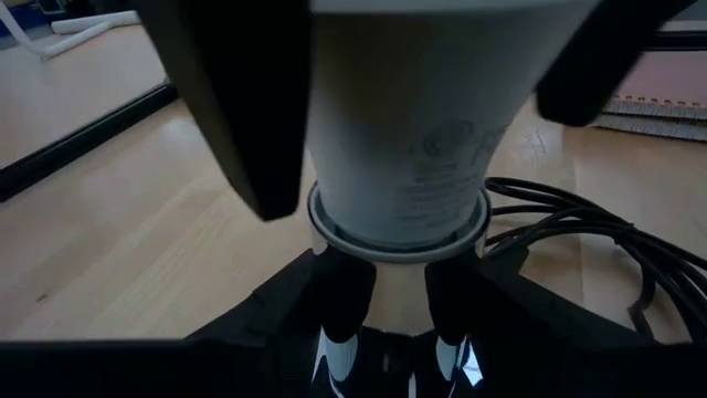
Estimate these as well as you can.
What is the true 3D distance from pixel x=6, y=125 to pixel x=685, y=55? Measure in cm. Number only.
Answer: 81.0
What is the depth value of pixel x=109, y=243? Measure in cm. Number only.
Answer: 26.4
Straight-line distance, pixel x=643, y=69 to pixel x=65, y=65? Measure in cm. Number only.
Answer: 94.0
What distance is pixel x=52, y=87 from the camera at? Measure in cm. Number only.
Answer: 59.9
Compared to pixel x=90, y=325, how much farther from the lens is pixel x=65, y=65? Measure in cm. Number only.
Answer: 49.8
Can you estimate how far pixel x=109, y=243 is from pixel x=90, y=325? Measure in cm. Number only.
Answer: 7.5
